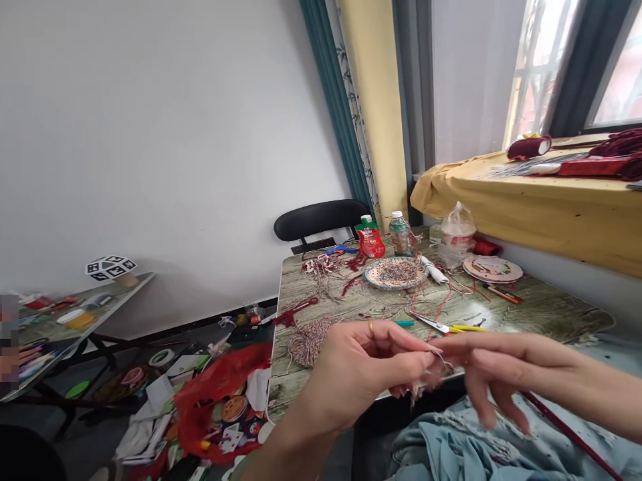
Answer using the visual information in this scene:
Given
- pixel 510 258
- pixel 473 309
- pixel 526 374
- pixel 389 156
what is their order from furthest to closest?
1. pixel 389 156
2. pixel 510 258
3. pixel 473 309
4. pixel 526 374

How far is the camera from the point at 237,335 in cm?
127.3

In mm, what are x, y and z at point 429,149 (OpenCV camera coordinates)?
(381, -423, 698)

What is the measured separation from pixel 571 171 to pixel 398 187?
1.594 feet

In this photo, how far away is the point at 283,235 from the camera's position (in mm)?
1032

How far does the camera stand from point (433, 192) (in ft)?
2.358

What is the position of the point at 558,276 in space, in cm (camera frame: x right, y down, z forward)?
(65.6, 13.1, 51.2)

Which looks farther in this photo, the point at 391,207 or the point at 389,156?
the point at 391,207

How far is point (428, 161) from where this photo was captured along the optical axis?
735mm

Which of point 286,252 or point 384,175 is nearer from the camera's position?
point 384,175

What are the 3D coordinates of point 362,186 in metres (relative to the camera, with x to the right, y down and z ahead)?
(0.192, -0.332, 0.956)

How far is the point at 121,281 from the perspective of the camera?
118.7 cm

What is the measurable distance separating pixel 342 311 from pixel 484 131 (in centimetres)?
91.8

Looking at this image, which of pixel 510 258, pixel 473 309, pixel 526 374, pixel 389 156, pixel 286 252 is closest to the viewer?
pixel 526 374

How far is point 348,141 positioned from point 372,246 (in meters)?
0.594

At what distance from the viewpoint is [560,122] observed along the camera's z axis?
2.346 feet

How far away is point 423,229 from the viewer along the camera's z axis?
0.926 m

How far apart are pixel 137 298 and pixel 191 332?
45.8cm

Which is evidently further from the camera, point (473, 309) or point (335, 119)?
point (335, 119)

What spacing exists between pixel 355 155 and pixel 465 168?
1.423 feet

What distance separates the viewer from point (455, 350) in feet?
0.501

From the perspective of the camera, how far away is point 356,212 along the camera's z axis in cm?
105.9

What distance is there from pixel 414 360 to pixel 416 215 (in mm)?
987
